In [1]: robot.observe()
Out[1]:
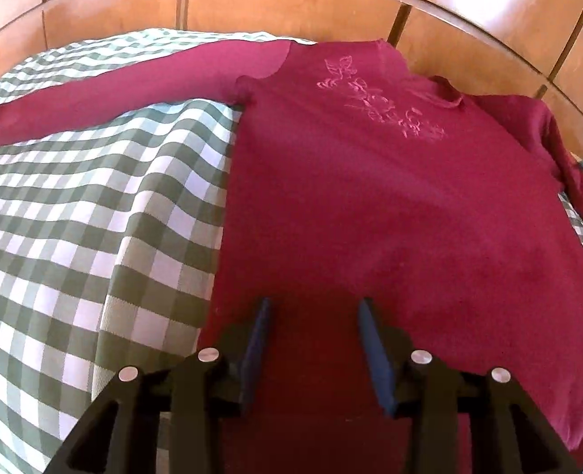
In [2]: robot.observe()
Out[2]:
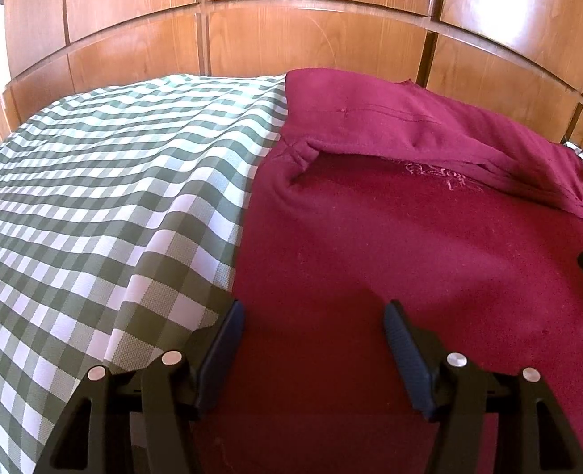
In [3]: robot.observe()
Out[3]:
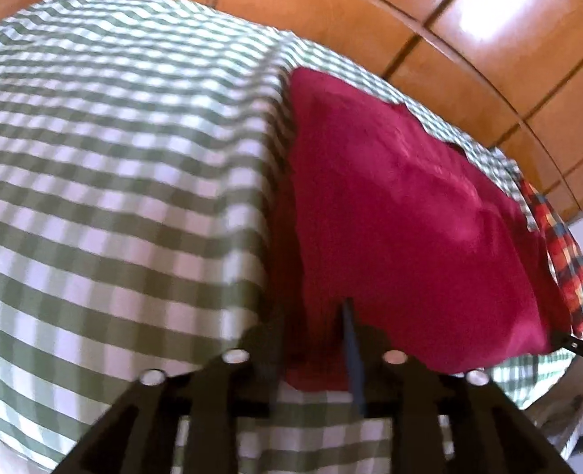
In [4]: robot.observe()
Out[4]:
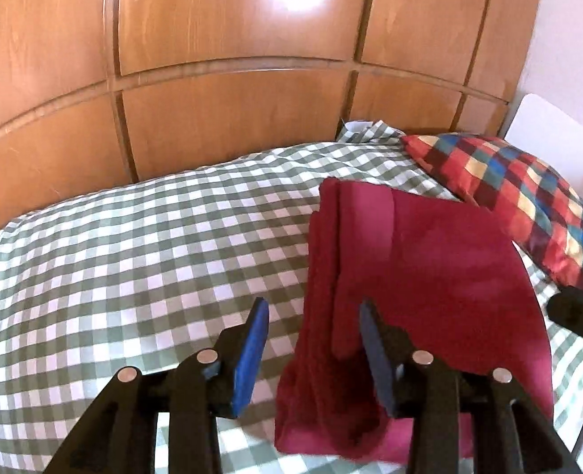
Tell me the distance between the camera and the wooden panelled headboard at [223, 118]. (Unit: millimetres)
About 375 millimetres.

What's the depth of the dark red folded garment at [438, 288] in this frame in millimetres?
About 173 millimetres.

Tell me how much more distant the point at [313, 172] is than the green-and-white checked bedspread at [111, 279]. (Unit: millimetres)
About 141 millimetres.

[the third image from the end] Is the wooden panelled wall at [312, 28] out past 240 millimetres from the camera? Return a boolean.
True

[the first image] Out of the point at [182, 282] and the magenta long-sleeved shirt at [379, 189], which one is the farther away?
The magenta long-sleeved shirt at [379, 189].

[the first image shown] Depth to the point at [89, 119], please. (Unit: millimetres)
About 173 millimetres.

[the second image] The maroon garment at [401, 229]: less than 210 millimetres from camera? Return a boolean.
True

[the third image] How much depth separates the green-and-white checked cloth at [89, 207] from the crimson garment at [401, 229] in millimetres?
About 39 millimetres.

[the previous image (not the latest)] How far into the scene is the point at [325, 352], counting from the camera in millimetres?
About 113 millimetres.

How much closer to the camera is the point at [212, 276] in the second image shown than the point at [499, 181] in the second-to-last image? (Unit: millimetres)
323 millimetres.

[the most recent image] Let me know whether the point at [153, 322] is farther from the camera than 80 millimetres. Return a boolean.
True

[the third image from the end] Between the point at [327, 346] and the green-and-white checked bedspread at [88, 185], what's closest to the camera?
The point at [327, 346].

